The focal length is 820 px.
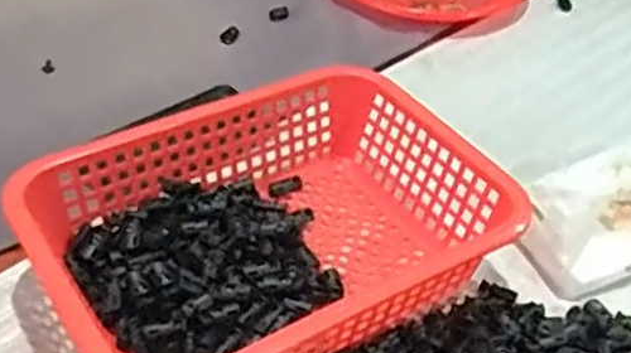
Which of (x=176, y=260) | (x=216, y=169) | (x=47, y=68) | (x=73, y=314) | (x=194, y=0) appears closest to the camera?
(x=73, y=314)

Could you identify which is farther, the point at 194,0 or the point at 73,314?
the point at 194,0

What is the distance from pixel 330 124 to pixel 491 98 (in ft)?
0.597

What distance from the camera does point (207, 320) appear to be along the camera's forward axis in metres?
0.516

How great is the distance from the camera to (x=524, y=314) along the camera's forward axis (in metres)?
0.544

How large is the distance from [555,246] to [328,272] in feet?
0.530

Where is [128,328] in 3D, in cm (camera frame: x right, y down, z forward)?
(-11.8, 9.6, 51.2)

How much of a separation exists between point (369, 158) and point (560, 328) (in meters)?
0.202

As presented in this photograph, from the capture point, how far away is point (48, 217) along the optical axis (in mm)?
538

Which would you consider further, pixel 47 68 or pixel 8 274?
pixel 47 68

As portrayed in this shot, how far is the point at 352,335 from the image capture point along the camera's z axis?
51.5 cm

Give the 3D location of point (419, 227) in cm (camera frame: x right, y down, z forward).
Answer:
(7.8, 3.9, 61.3)

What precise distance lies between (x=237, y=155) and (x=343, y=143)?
92 millimetres

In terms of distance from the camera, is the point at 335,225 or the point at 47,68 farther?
the point at 47,68

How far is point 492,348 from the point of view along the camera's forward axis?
0.502m

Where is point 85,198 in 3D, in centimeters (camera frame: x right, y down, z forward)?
(-15.6, 1.5, 55.7)

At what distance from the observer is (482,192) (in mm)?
563

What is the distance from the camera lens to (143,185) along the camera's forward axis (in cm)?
57.8

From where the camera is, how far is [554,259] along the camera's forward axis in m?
0.572

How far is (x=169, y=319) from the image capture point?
514mm

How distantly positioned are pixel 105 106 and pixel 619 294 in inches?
17.95

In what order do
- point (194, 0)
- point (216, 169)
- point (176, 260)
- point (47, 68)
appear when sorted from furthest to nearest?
point (194, 0), point (47, 68), point (216, 169), point (176, 260)

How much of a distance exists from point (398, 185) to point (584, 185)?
13.7cm
